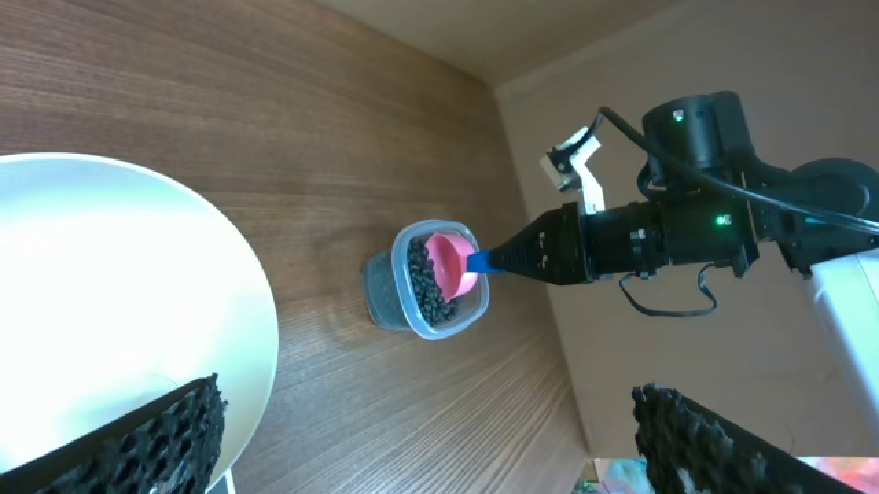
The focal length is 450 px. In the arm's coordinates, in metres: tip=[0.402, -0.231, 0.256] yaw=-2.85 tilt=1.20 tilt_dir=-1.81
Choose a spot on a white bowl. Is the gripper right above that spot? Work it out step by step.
White bowl: pixel (139, 303)
Going straight down, the gripper lands at: (45, 442)
Error right in the picture ≈ 0.010 m
Error up in the picture ≈ 0.074 m
Picture right, in the arm's axes = (cos(yaw), sin(yaw)) = (cos(-2.85), sin(-2.85)) = (-0.958, -0.287)
Picture up, in the arm's axes = (-sin(yaw), cos(yaw)) = (0.287, -0.958)
Move = error right × picture right + error up × picture up = 0.010 × (-0.958, -0.287) + 0.074 × (0.287, -0.958) = (0.012, -0.074) m
Goal = tip + move = (0.402, -0.231) + (0.012, -0.074) = (0.414, -0.305) m
Length of the move = √(0.012² + (-0.074)²) = 0.075 m
Lined up (within 0.02 m)? 0.075 ≥ 0.02, so no
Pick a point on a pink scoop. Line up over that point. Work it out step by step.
Pink scoop: pixel (449, 247)
Going straight down, the gripper lands at: (45, 442)
Error right in the picture ≈ 0.263 m
Error up in the picture ≈ 0.205 m
Picture right, in the arm's axes = (cos(yaw), sin(yaw)) = (cos(-2.85), sin(-2.85)) = (-0.958, -0.287)
Picture up, in the arm's axes = (-sin(yaw), cos(yaw)) = (0.287, -0.958)
Move = error right × picture right + error up × picture up = 0.263 × (-0.958, -0.287) + 0.205 × (0.287, -0.958) = (-0.193, -0.272) m
Goal = tip + move = (0.402, -0.231) + (-0.193, -0.272) = (0.209, -0.503) m
Length of the move = √((-0.193)² + (-0.272)²) = 0.334 m
Lined up before moving (within 0.02 m)? 0.334 ≥ 0.02, so no
